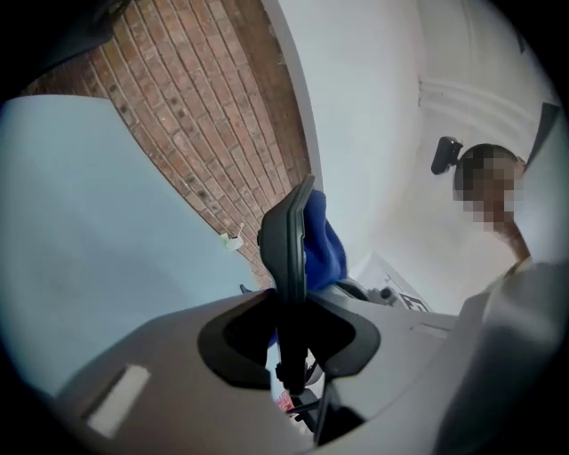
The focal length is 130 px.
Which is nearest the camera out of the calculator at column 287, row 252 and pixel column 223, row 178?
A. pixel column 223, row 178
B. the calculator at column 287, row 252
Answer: B
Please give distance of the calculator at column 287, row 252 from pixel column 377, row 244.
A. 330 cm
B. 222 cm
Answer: B
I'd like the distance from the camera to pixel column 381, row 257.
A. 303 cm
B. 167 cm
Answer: B
